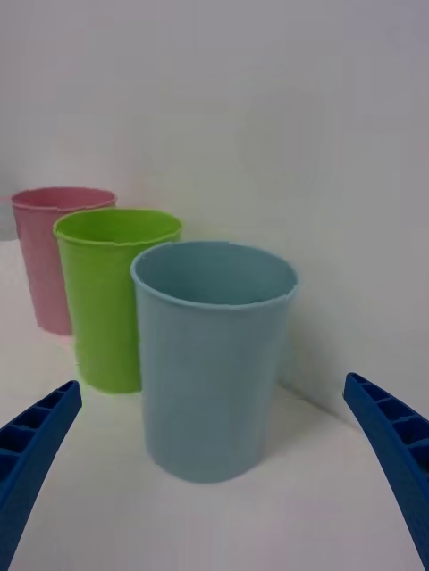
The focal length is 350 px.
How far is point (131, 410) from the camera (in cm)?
46.4
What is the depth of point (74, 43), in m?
0.636
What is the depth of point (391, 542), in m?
0.336
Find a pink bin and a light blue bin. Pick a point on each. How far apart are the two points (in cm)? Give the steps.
Pink bin: at (35, 217), depth ≈ 51.0 cm
Light blue bin: at (212, 337), depth ≈ 29.2 cm
Offset in the image plane ≈ 29.6 cm
Depth offset = 51.0 − 29.2 = 21.8 cm
Straight-line distance = √(offset in the image plane² + depth offset²) = √(29.6² + 21.8²) = 36.8 cm
